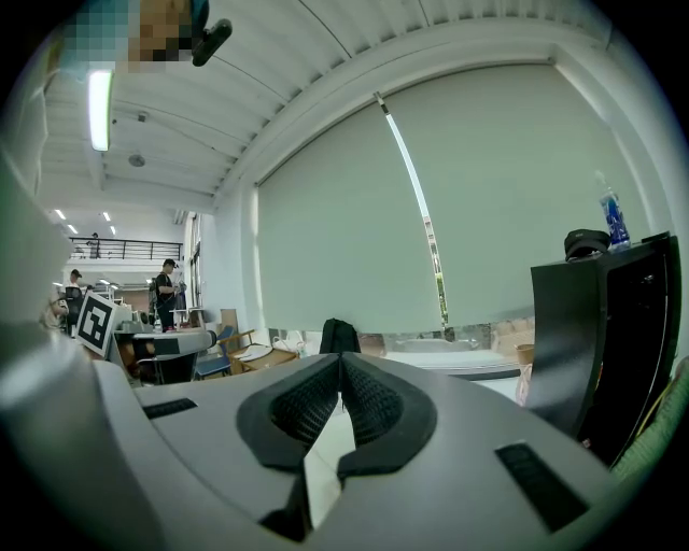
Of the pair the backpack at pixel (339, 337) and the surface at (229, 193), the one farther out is the surface at (229, 193).
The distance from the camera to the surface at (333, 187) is 3.9 feet.
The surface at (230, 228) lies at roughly 6.1 feet from the camera.
